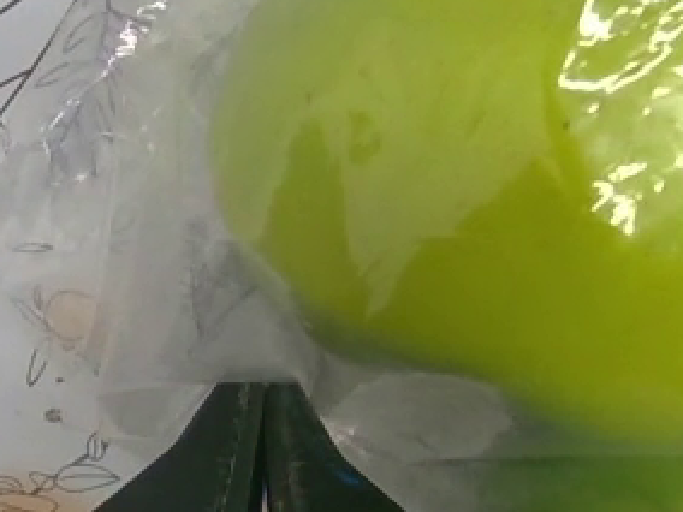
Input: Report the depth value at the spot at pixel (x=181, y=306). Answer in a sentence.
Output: In this image, the depth of the spot at pixel (x=181, y=306) is roughly 15.6 cm.
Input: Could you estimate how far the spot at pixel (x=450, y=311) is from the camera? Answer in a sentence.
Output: The depth at the spot at pixel (x=450, y=311) is 10.2 cm.
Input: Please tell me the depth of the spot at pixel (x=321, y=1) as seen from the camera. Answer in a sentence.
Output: The z-distance from the camera to the spot at pixel (x=321, y=1) is 10.3 cm.
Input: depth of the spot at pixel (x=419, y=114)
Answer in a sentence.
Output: The depth at the spot at pixel (x=419, y=114) is 9.7 cm.
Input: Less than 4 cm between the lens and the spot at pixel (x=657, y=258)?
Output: no
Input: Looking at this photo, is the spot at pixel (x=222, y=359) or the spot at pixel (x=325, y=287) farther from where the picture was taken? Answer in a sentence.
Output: Between the spot at pixel (x=325, y=287) and the spot at pixel (x=222, y=359), the one that lies farther from the camera is the spot at pixel (x=222, y=359).
